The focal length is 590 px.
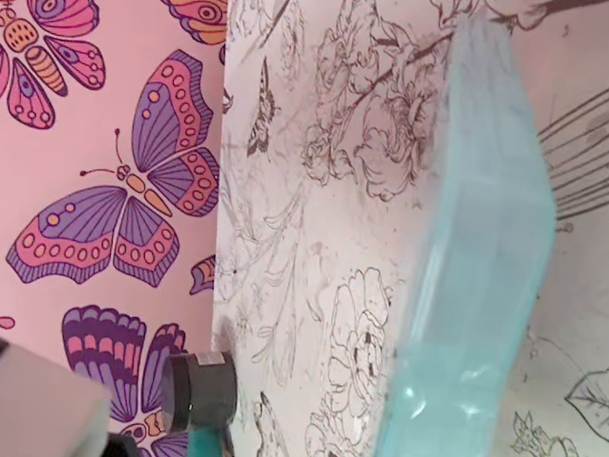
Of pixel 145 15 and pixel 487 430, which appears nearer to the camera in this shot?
pixel 487 430

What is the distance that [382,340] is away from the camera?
33.1 centimetres

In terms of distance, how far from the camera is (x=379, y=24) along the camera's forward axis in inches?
13.32

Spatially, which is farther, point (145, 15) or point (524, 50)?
point (145, 15)

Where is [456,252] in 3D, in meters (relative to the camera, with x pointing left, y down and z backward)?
(-0.024, 0.003, -0.088)

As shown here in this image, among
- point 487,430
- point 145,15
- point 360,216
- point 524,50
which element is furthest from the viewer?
point 145,15

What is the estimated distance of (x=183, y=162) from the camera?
738 millimetres

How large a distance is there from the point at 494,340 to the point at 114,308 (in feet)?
2.270

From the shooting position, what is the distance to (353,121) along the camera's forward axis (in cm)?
36.6

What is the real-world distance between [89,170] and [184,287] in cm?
17.0

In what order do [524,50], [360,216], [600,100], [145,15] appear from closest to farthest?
[600,100] → [524,50] → [360,216] → [145,15]

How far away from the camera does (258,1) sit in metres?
0.546

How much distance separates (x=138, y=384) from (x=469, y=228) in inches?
28.46

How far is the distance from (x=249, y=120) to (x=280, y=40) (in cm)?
9.8

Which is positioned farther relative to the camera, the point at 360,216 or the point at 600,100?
the point at 360,216

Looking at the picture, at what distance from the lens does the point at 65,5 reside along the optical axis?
2.207 feet

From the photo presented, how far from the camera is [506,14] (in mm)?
237

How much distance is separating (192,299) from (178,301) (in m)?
0.017

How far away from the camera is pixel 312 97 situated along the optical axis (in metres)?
0.429

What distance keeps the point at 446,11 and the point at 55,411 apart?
23.8cm

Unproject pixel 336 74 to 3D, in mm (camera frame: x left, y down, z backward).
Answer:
(-24, -96, -391)

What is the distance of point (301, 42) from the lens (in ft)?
1.473

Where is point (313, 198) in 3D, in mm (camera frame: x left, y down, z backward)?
(-9, -21, -423)
